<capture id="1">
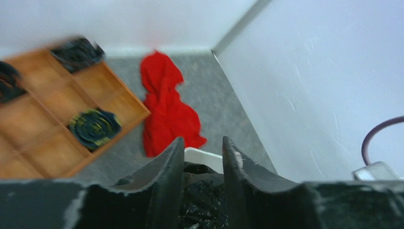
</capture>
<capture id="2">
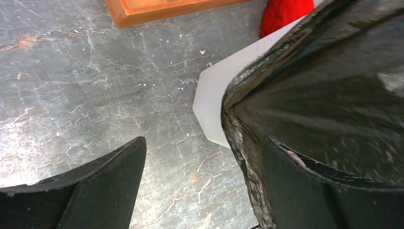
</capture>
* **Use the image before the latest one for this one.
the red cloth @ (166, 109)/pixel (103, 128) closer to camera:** pixel (103, 128)
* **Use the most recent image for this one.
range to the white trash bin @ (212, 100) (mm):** 294
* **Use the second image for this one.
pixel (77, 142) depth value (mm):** 249
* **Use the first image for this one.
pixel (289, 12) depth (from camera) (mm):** 669
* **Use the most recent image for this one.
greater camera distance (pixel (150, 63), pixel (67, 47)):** pixel (150, 63)
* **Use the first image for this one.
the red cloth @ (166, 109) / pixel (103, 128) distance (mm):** 172
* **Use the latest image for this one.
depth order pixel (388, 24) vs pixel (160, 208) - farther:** pixel (160, 208)
